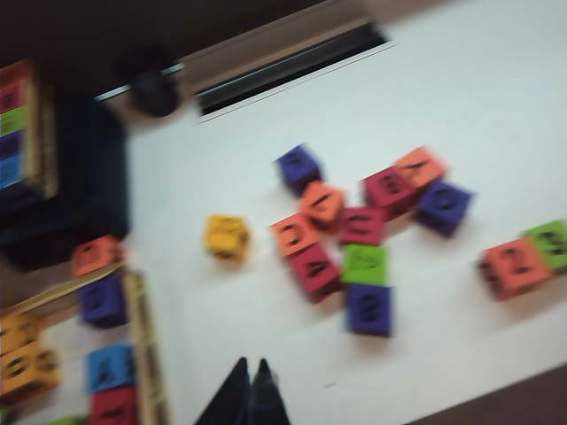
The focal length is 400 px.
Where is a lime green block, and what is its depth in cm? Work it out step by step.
Position in the image: (365, 265)
Edges: (343, 263), (386, 265)
Apparent size = √((386 - 343)² + (265 - 263)²) = 43 px
Physical size ≈ 5.1 cm
Depth = focal length · physical size / apparent size = 400 · 5.1 / 43 = 47.4 cm
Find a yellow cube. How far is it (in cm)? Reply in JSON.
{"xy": [20, 329], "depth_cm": 54.6}
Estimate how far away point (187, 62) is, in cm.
73.8
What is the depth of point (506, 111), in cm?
61.8
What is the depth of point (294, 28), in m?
0.753
